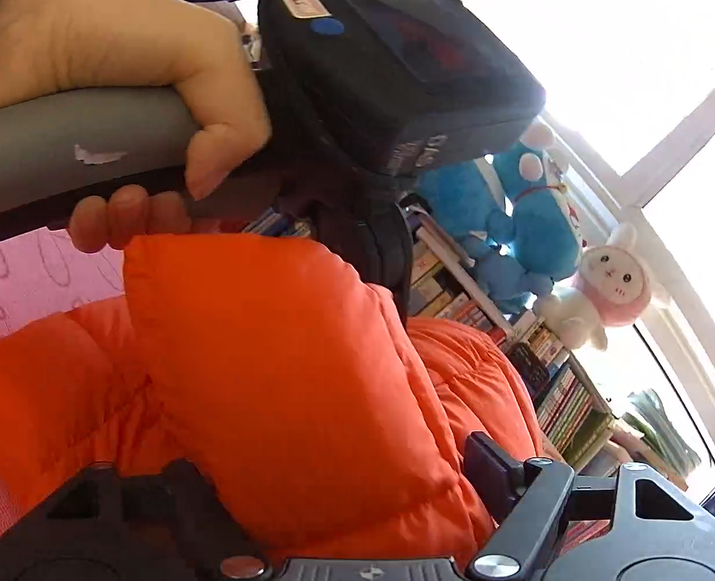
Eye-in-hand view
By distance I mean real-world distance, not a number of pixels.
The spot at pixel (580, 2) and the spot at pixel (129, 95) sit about 117 centimeters from each other.
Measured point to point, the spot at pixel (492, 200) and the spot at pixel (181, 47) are 58 centimeters apart.
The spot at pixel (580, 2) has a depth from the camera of 81 centimeters.
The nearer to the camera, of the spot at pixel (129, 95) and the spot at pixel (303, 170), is the spot at pixel (129, 95).
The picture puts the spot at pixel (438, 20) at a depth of 12 centimeters.
